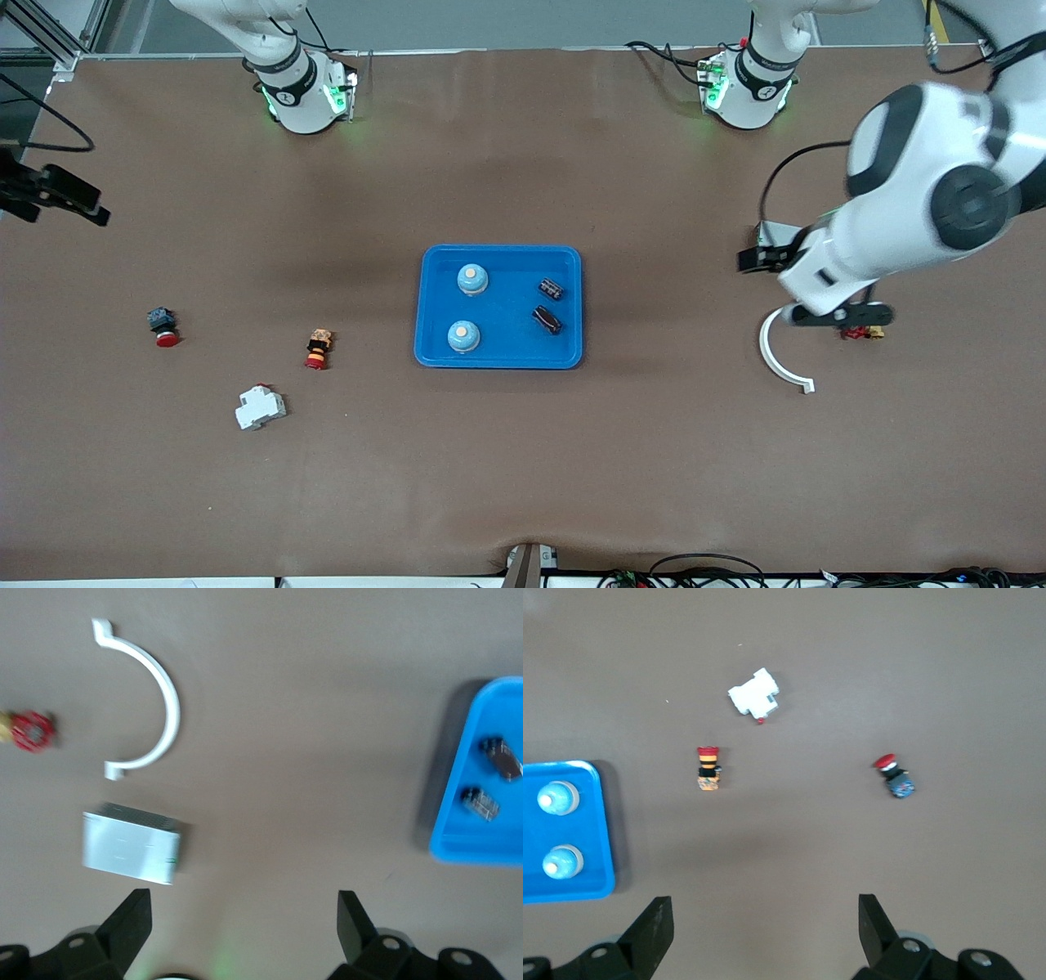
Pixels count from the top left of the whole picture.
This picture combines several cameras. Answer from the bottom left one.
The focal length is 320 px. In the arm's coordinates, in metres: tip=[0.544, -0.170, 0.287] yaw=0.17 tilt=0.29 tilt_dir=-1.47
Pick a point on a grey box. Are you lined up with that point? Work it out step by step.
Grey box: at (131, 849)
Where the gripper would land: (260, 752)
Gap right in the image ≈ -0.191 m
Gap up in the image ≈ -0.134 m
Image right, in the arm's axes = (cos(yaw), sin(yaw)) = (cos(0.17), sin(0.17)) = (0.986, 0.169)
Image up, in the arm's axes = (-sin(yaw), cos(yaw)) = (-0.169, 0.986)
Move = gap right × image right + gap up × image up = -0.191 × (0.986, 0.169) + (-0.134) × (-0.169, 0.986) = (-0.166, -0.164) m
Target = tip + move = (0.544, -0.170) + (-0.166, -0.164) = (0.378, -0.334) m
Distance to move = √((-0.166)² + (-0.164)²) = 0.233 m
Lined up (within 0.02 m)? 0.233 ≥ 0.02, so no
